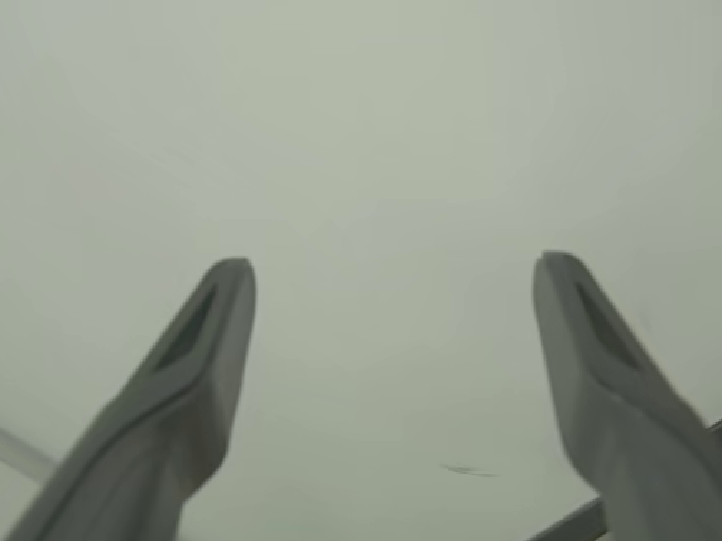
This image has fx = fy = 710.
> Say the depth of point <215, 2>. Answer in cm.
53.2 cm
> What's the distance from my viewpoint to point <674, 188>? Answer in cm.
56.9 cm
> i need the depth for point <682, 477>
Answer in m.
0.074 m
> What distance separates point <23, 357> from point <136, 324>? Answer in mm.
150 mm
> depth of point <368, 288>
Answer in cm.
65.9 cm
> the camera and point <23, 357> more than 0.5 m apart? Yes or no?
Yes
